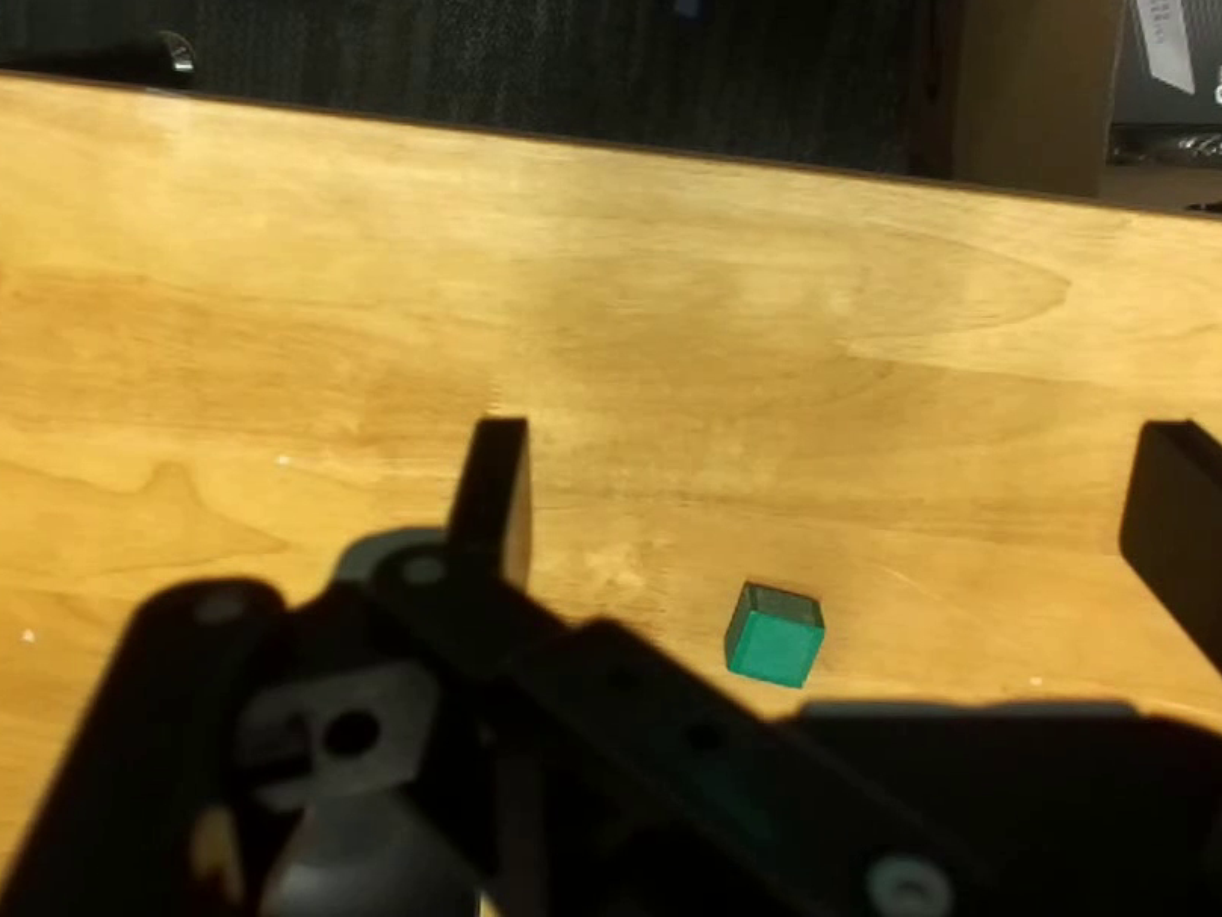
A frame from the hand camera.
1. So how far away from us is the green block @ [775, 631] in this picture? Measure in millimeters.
Depth: 477 millimeters.
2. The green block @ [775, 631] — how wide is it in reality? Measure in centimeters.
4 centimeters wide.
